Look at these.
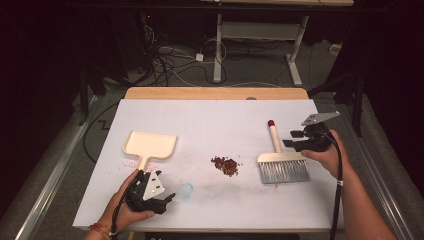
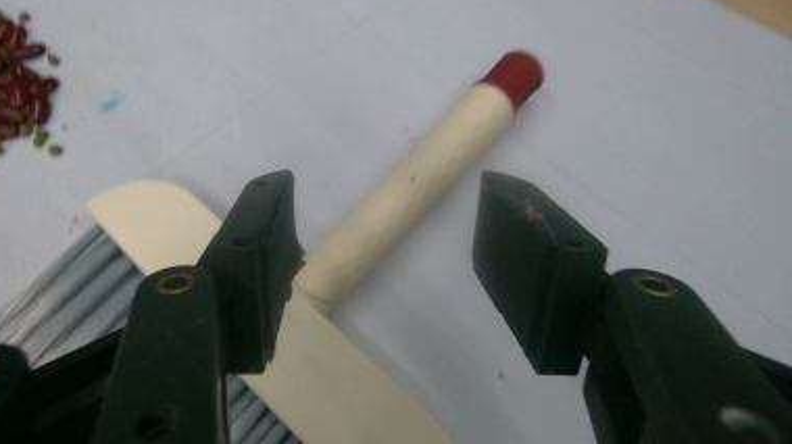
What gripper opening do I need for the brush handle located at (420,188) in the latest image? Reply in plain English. Around 0.021 meters, I'd say.
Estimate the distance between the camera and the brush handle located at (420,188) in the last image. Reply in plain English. The depth is 0.171 meters.
